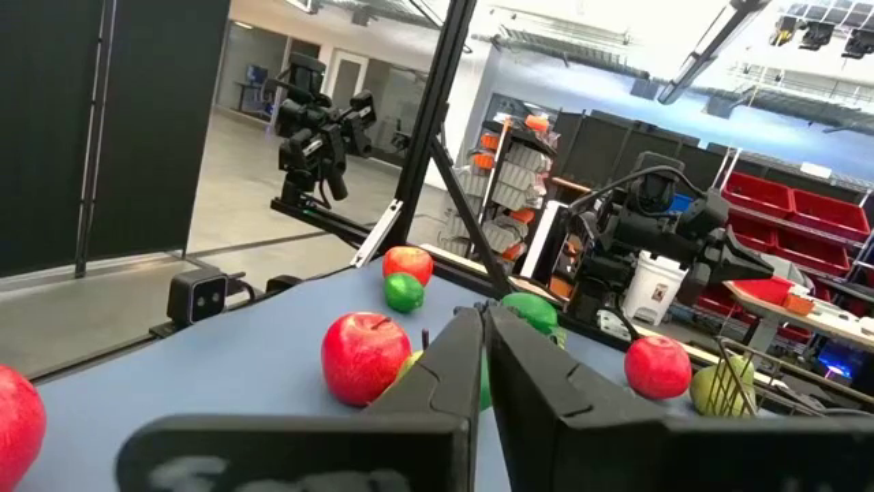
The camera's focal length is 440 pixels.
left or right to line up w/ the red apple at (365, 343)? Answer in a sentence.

The lateral correction needed for the red apple at (365, 343) is to the left.

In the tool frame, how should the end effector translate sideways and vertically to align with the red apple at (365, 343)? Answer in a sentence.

To center the red apple at (365, 343) on the tool axis, the gripper moves 0.072 m to the left and 0.149 m down.

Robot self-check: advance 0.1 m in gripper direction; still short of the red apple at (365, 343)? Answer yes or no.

yes

